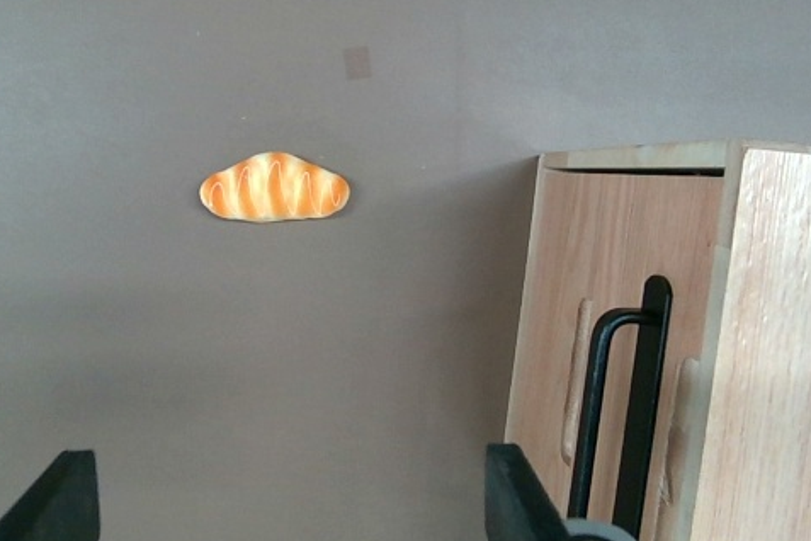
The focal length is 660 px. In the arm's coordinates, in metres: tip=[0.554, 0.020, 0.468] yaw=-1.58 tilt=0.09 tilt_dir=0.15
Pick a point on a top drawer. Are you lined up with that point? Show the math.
Top drawer: at (624, 310)
Going straight down, the gripper lands at: (328, 230)
Offset right in the picture ≈ 0.171 m
Offset up in the picture ≈ -0.019 m
Picture right, in the arm's axes = (cos(yaw), sin(yaw)) = (cos(-1.58), sin(-1.58)) = (-0.009, -1.000)
Picture up, in the arm's axes = (-sin(yaw), cos(yaw)) = (1.000, -0.009)
Move = offset right × picture right + offset up × picture up = 0.171 × (-0.009, -1.000) + (-0.019) × (1.000, -0.009) = (-0.021, -0.171) m
Target = tip + move = (0.554, 0.020) + (-0.021, -0.171) = (0.533, -0.151) m
Distance to move = √((-0.021)² + (-0.171)²) = 0.172 m
Lined up (within 0.02 m)? 0.172 ≥ 0.02, so no
